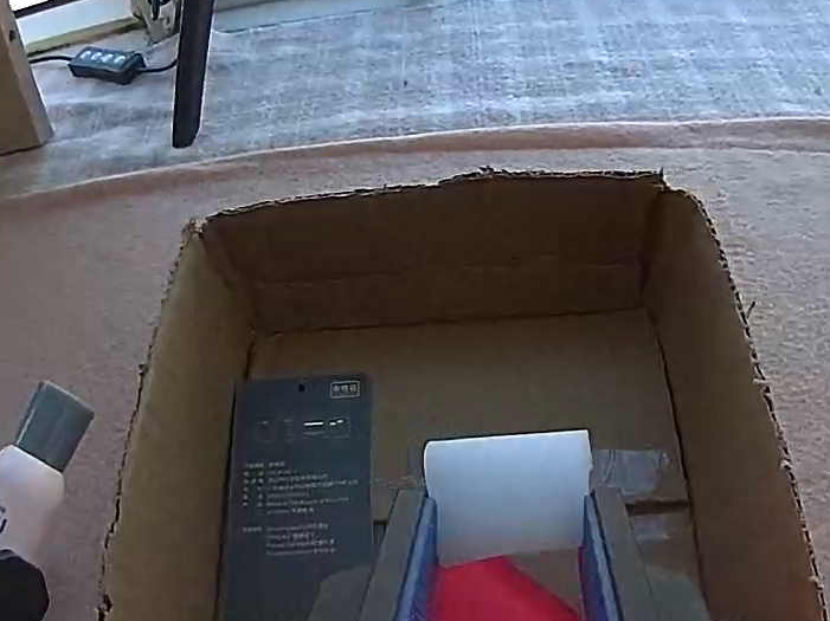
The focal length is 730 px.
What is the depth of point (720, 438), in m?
0.207
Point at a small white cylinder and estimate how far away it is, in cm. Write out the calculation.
Position in the image: (512, 493)
Edges: (505, 435), (515, 553)
Size in the image = sqrt((515 - 505)**2 + (553 - 435)**2) = 118 px
Actual size ~ 2.0 cm
Depth = focal length * actual size / size in the image = 730 * 2.0 / 118 = 12.4 cm
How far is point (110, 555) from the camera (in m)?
0.162
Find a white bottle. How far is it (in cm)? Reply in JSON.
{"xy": [18, 493], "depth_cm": 12.9}
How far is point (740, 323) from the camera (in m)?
0.195
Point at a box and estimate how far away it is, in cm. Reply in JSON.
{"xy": [486, 301], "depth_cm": 27.0}
